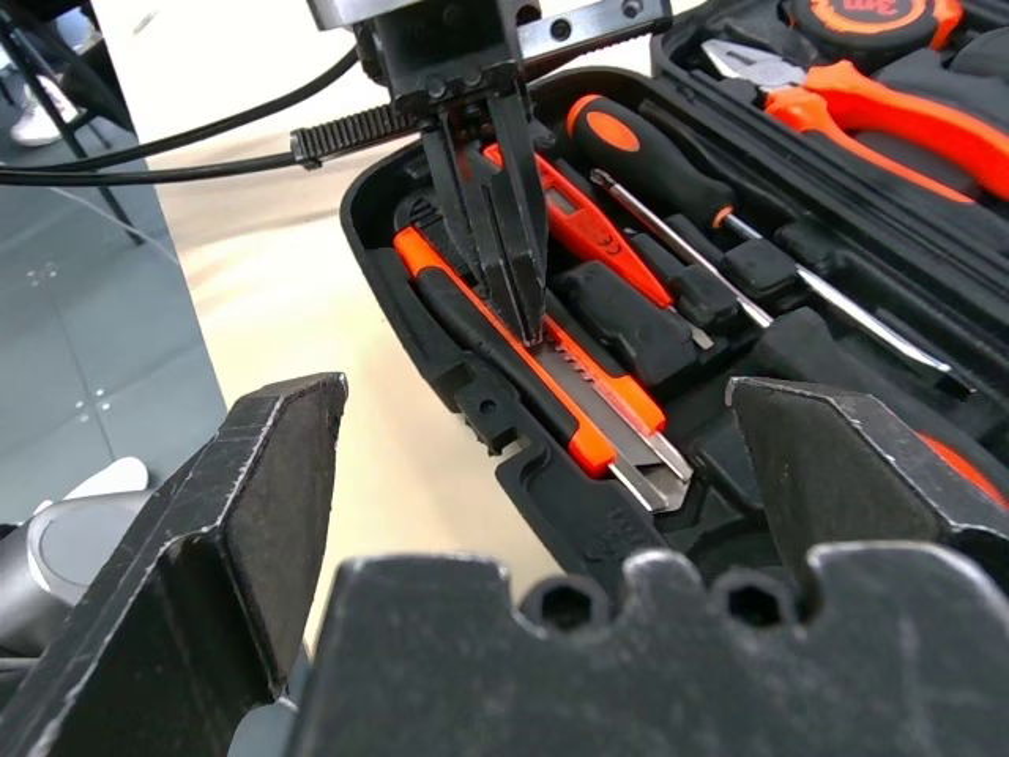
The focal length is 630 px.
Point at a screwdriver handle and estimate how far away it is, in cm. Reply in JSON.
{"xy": [615, 137], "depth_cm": 24.2}
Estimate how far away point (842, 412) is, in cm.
7.4
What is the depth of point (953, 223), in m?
0.197
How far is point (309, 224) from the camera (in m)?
0.275
